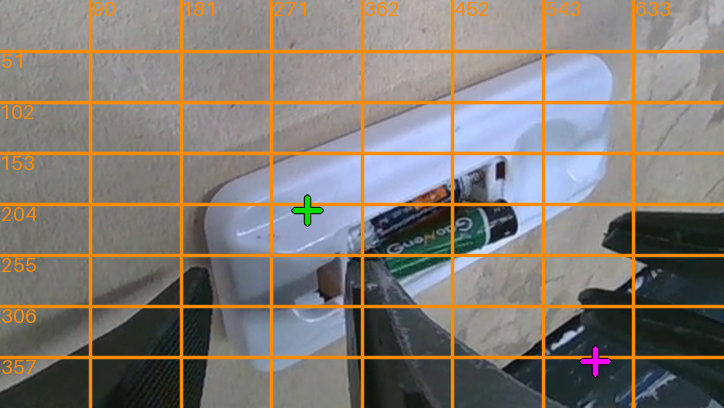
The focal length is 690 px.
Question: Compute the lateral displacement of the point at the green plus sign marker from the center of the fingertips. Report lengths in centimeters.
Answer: My estimate is 0.4 cm right.

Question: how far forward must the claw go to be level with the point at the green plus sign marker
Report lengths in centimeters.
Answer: I'd say 1.1 cm.

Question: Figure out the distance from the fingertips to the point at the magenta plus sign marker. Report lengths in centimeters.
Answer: About 19.1 cm straight-line.

